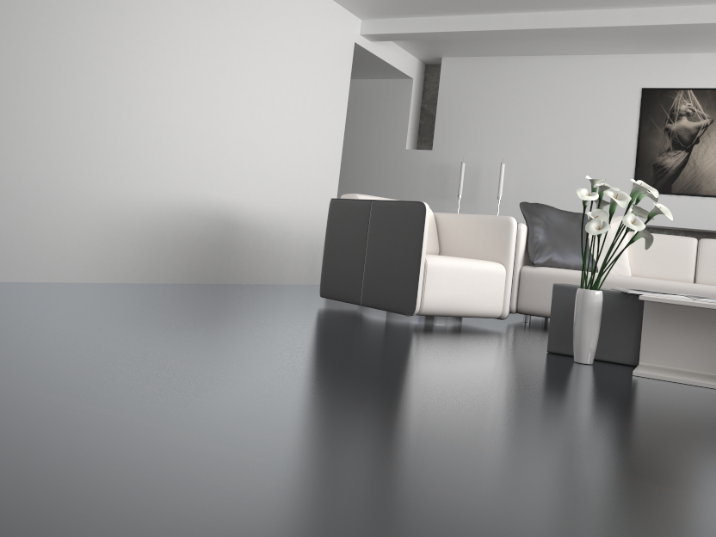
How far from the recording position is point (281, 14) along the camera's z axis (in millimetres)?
5808

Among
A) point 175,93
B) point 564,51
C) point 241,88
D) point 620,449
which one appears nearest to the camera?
point 620,449

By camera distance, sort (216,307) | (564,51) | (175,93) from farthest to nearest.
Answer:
(564,51) > (175,93) > (216,307)

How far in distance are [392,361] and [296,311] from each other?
153 cm

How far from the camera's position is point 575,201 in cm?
733

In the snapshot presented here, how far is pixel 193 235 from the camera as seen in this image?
522 cm

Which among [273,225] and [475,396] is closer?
[475,396]

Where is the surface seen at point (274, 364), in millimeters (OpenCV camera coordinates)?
(-257, 291, 2363)

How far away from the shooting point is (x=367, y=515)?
1.15 meters

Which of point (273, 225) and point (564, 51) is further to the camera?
point (564, 51)

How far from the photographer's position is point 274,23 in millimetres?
5745

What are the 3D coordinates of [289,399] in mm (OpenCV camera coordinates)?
(-166, 316, 1883)

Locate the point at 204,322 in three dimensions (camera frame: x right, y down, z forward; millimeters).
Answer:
(-642, 221, 3210)

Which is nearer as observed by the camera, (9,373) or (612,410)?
(9,373)

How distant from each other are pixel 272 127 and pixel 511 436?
14.8ft

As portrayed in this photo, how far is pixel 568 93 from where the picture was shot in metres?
7.37

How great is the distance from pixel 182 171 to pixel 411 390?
3.29m

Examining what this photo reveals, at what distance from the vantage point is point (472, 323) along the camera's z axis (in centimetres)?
462

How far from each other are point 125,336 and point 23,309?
25.5 inches

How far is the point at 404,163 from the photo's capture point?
8164 mm

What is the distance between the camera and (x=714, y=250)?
5136mm

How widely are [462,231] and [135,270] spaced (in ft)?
6.76

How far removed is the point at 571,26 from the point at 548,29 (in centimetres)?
20
